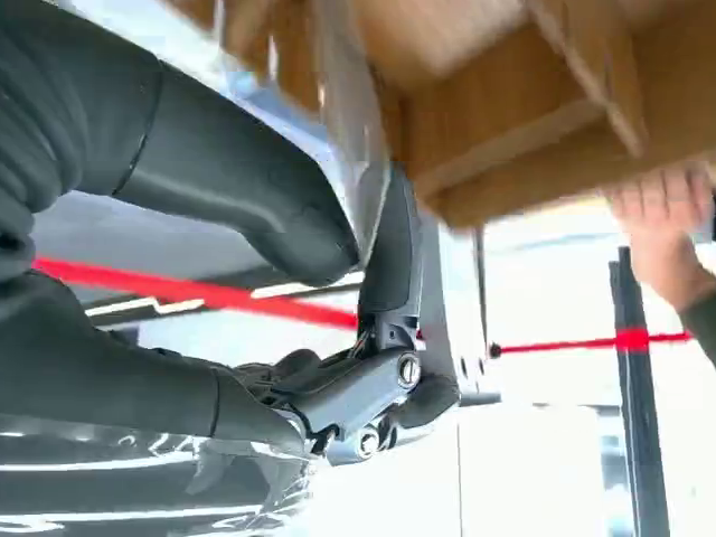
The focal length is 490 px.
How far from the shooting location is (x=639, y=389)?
2914mm

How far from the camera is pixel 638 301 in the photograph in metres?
3.02

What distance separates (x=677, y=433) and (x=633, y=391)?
318 mm

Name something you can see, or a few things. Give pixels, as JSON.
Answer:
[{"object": "thin flat card", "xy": [349, 123]}]

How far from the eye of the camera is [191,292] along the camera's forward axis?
2.934ft

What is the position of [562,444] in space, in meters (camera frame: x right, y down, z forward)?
(1.375, 1.188, 3.197)

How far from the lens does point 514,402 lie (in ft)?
11.24

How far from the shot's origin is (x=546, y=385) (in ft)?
11.02

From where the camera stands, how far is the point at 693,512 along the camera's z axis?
8.597 ft

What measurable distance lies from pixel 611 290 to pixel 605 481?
48.34 inches

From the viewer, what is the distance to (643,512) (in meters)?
2.70

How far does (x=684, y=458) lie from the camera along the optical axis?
2.71m

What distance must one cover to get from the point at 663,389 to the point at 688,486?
53.9 centimetres

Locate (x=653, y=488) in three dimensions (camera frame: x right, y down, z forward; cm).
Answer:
(171.4, 127.5, 271.9)
